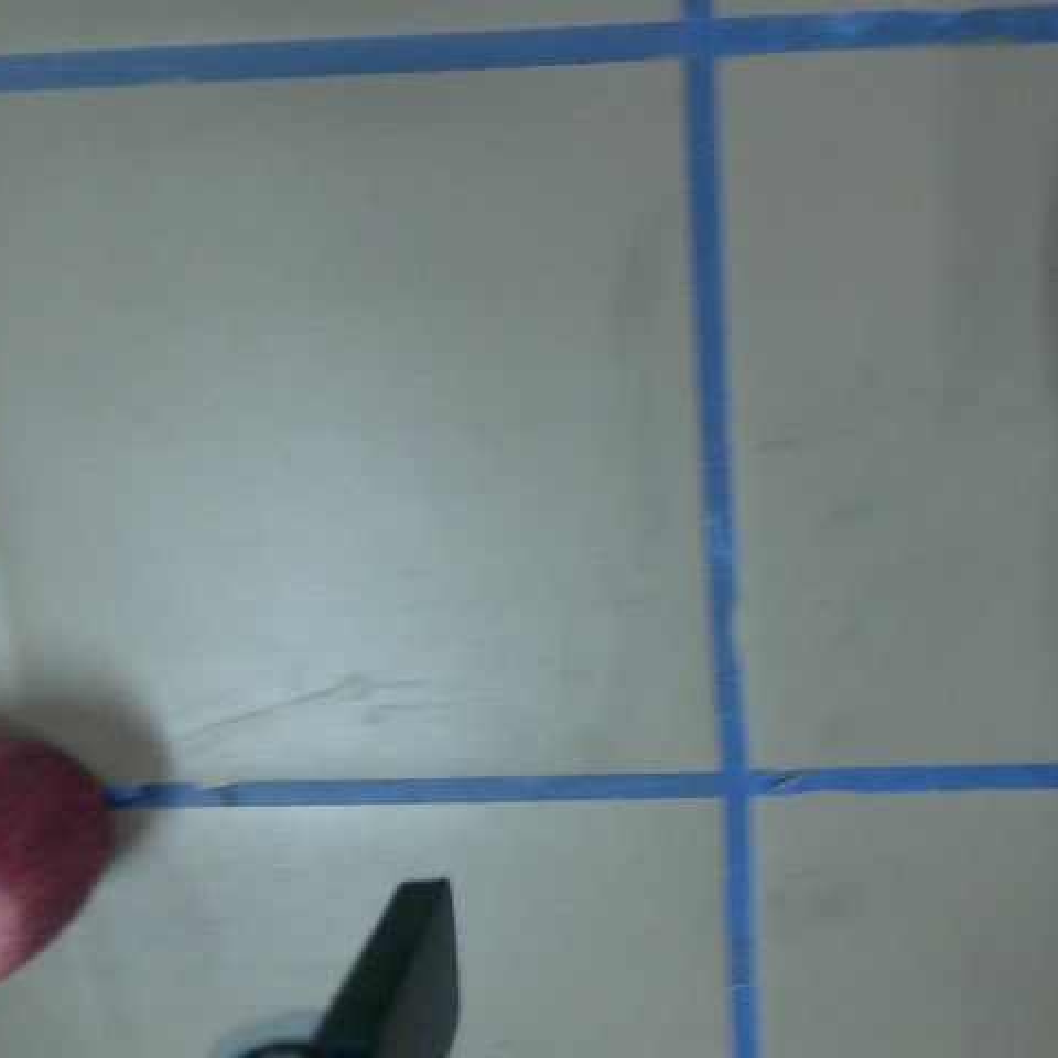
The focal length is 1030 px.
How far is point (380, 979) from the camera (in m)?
0.117
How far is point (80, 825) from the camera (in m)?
0.345
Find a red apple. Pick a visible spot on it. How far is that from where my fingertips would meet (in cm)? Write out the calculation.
Where the fingertips would meet: pixel (758, 898), depth: about 16.0 cm
Red apple: pixel (45, 836), depth: about 32.8 cm
Ahead = object depth - fingertip depth = 32.8 - 16.0 = 16.8 cm
Right of the fingertips: about -21.7 cm
Down from the fingertips: about 4.1 cm
Straight-line distance = sqrt(ahead^2 + right^2 + down^2) = sqrt(16.8^2 + (-21.7)^2 + 4.1^2) = 27.7 cm
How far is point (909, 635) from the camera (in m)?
0.336
